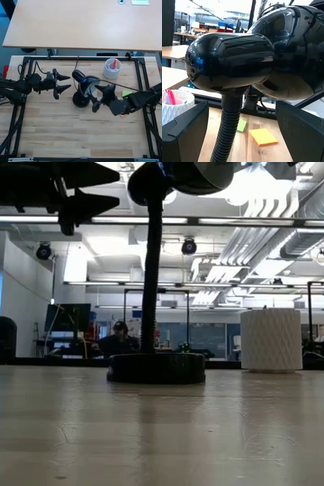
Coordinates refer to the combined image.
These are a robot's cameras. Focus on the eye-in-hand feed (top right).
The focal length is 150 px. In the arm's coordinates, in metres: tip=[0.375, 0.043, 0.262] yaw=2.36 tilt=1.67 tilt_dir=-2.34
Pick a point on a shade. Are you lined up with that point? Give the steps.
Shade: at (297, 49)
Going straight down, the gripper lands at: (244, 107)
Gap right in the image ≈ 0.040 m
Gap up in the image ≈ 0.025 m
Image right, in the arm's axes = (cos(yaw), sin(yaw)) = (cos(2.36), sin(2.36)) = (-0.710, 0.704)
Image up, in the arm's axes = (-sin(yaw), cos(yaw)) = (-0.704, -0.710)
Move = gap right × image right + gap up × image up = 0.040 × (-0.710, 0.704) + 0.025 × (-0.704, -0.710) = (-0.046, 0.010) m
Target = tip + move = (0.375, 0.043) + (-0.046, 0.010) = (0.329, 0.053) m
Distance to move = √((-0.046)² + 0.010²) = 0.047 m
Lined up (within 0.02 m)? 0.047 ≥ 0.02, so no
